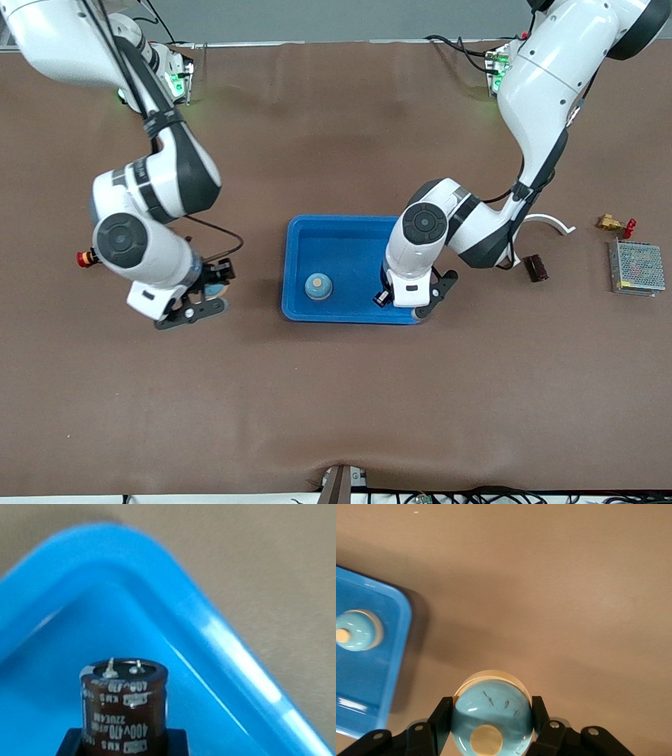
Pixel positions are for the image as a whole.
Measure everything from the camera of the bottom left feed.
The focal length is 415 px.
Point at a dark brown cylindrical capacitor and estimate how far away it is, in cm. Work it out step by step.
Location: (124, 719)
Edge pixels: (82, 735), (165, 735)
Size in pixels = 165 − 82 = 83 px
Actual size ≈ 2.9 cm
Depth = focal length × actual size / size in pixels = 415 × 2.9 / 83 = 14.5 cm
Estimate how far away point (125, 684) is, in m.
0.133
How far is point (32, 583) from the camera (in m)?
0.157
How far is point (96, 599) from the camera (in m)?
0.189
